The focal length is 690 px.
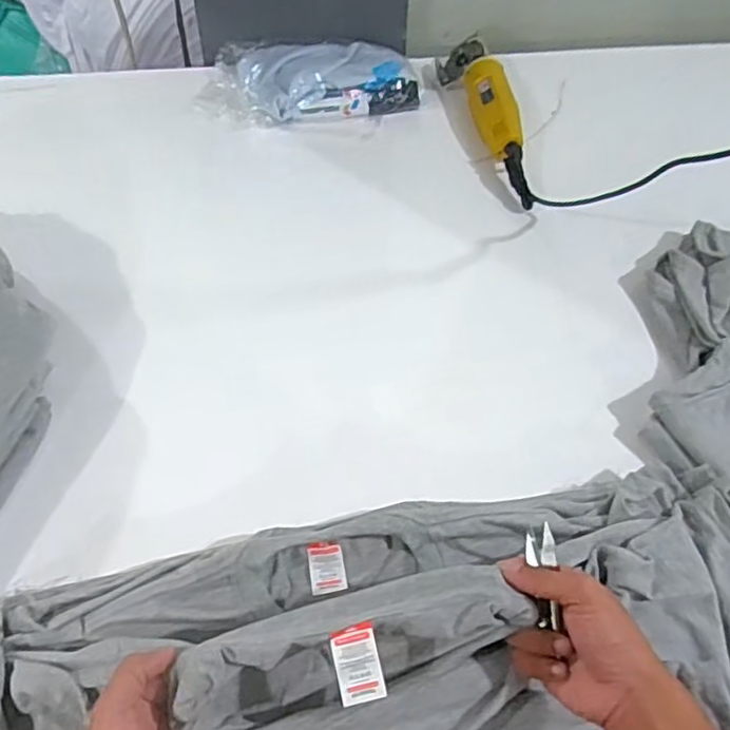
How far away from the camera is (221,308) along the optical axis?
792mm

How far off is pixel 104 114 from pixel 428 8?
24.32 inches

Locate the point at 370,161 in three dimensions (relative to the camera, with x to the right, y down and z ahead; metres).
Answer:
(0.008, -0.285, 0.966)

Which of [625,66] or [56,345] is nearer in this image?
[56,345]

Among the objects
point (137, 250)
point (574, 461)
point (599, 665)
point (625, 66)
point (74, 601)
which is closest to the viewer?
point (599, 665)

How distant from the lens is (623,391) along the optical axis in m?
0.758

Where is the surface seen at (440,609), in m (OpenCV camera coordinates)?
(0.054, 0.176, 0.494)

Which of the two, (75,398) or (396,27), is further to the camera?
(396,27)

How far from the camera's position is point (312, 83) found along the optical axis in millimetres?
985

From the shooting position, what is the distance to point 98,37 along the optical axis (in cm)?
178.8

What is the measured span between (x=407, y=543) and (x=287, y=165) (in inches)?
22.94

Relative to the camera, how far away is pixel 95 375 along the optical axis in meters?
0.732

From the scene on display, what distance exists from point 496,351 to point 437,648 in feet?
1.228

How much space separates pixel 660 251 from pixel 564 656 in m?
0.567

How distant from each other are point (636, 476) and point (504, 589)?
0.718 feet

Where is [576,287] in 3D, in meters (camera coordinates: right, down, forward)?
(0.263, -0.097, 0.855)

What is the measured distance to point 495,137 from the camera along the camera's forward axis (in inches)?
37.47

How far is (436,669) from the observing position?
0.509 meters

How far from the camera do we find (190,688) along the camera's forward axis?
45.6 centimetres

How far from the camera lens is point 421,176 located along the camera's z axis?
3.122ft

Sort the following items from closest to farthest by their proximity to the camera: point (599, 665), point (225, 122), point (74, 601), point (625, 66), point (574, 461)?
point (599, 665)
point (74, 601)
point (574, 461)
point (225, 122)
point (625, 66)

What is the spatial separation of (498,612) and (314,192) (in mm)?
626

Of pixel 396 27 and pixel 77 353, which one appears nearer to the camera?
pixel 77 353
